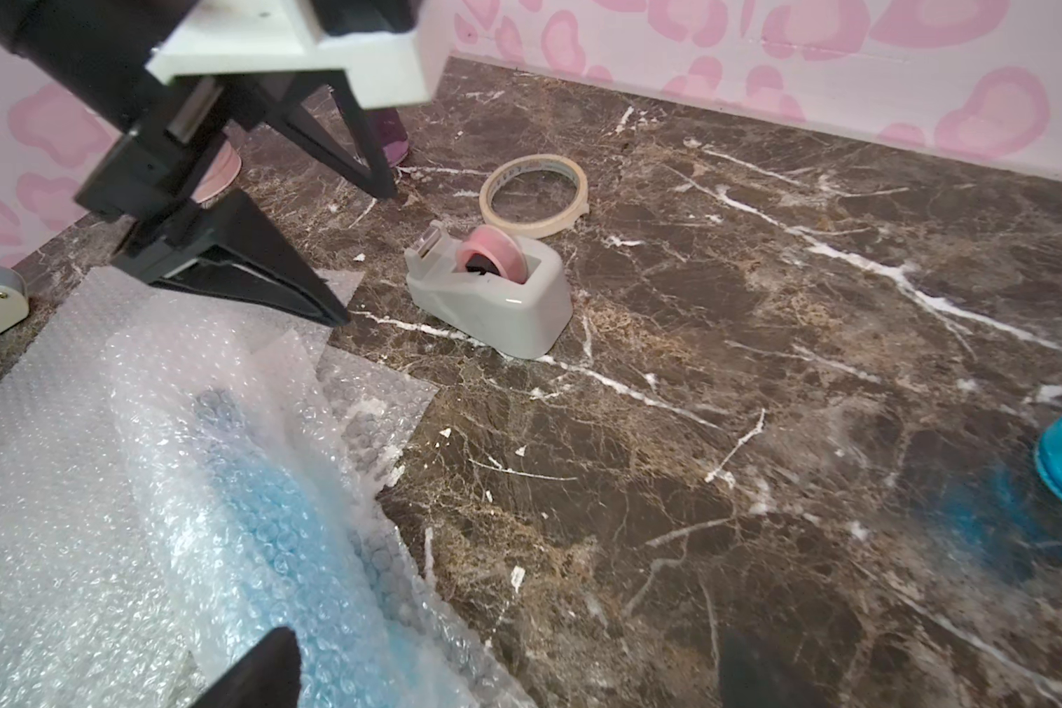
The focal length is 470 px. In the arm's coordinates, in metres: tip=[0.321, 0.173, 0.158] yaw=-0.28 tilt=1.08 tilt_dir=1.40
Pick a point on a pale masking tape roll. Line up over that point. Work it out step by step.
Pale masking tape roll: at (559, 164)
Going straight down, the gripper lands at: (570, 699)
Offset right in the picture ~ 0.017 m, ignoring height (the point only appears left of the landing spot because of the viewpoint)
Offset up in the picture ~ 0.368 m
Picture right, in the arm's axes = (cos(yaw), sin(yaw)) = (cos(-0.28), sin(-0.28)) = (0.961, -0.276)
Picture up, in the arm's axes = (-sin(yaw), cos(yaw)) = (0.276, 0.961)
Move = offset right * picture right + offset up * picture up = 0.017 * (0.961, -0.276) + 0.368 * (0.276, 0.961) = (0.118, 0.349) m
Goal = tip + move = (0.321, 0.173) + (0.118, 0.349) = (0.439, 0.522) m
Distance to move = sqrt(0.118**2 + 0.349**2) = 0.368 m
Lined up already (within 0.02 m)? 0.368 >= 0.02, so no
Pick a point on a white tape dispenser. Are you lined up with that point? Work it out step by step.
White tape dispenser: at (489, 284)
Going straight down, the gripper lands at: (570, 699)
Offset right in the picture ~ -0.031 m
Offset up in the picture ~ 0.199 m
Picture right, in the arm's axes = (cos(yaw), sin(yaw)) = (cos(-0.28), sin(-0.28)) = (0.961, -0.276)
Picture up, in the arm's axes = (-sin(yaw), cos(yaw)) = (0.276, 0.961)
Move = offset right * picture right + offset up * picture up = -0.031 * (0.961, -0.276) + 0.199 * (0.276, 0.961) = (0.025, 0.200) m
Goal = tip + move = (0.321, 0.173) + (0.025, 0.200) = (0.346, 0.373) m
Distance to move = sqrt(0.025**2 + 0.200**2) = 0.202 m
Lined up (within 0.02 m)? 0.202 >= 0.02, so no
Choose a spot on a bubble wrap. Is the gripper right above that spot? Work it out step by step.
Bubble wrap: at (17, 667)
Going straight down, the gripper lands at: (570, 699)
Offset right in the picture ~ -0.316 m
Offset up in the picture ~ 0.013 m
Picture right, in the arm's axes = (cos(yaw), sin(yaw)) = (cos(-0.28), sin(-0.28)) = (0.961, -0.276)
Picture up, in the arm's axes = (-sin(yaw), cos(yaw)) = (0.276, 0.961)
Move = offset right * picture right + offset up * picture up = -0.316 * (0.961, -0.276) + 0.013 * (0.276, 0.961) = (-0.300, 0.100) m
Goal = tip + move = (0.321, 0.173) + (-0.300, 0.100) = (0.021, 0.273) m
Distance to move = sqrt((-0.300)**2 + 0.100**2) = 0.316 m
Lined up (within 0.02 m)? 0.316 >= 0.02, so no
